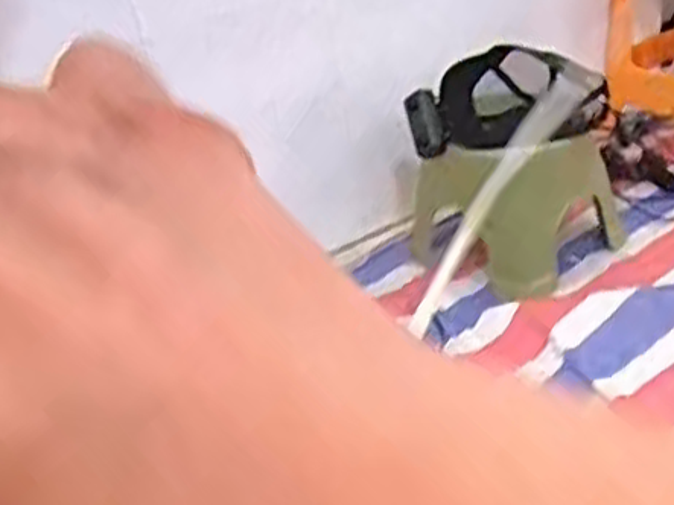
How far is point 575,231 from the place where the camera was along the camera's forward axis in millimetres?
1610

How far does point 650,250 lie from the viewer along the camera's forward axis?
1.626 metres

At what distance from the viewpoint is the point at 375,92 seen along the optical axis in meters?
1.860

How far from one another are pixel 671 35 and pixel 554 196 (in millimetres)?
668

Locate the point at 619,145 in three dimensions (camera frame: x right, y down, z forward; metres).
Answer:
(0.554, -0.210, 1.818)

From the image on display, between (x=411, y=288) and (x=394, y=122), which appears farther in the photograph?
(x=394, y=122)

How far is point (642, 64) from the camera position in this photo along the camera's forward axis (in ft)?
6.564

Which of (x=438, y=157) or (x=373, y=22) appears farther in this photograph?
(x=373, y=22)

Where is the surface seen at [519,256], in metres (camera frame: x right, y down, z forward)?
(0.311, 0.006, 1.586)

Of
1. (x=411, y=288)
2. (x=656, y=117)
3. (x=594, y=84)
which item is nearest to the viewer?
(x=594, y=84)

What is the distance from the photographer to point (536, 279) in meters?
1.597

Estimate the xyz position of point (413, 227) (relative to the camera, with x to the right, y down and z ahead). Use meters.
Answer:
(0.141, -0.046, 1.721)

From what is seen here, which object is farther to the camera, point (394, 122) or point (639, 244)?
point (394, 122)

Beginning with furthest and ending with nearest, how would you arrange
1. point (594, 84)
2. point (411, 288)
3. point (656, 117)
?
point (656, 117) → point (411, 288) → point (594, 84)

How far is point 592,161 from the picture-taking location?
159.1 cm

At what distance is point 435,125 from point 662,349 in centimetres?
51.4

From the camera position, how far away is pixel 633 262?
1.611 m

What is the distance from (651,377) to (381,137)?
83.2 cm

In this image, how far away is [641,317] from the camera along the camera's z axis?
1.428 meters

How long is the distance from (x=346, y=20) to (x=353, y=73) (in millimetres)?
107

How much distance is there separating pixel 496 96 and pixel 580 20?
0.498m

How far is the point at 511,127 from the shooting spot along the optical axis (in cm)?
157.8

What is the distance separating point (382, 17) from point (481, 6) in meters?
0.215
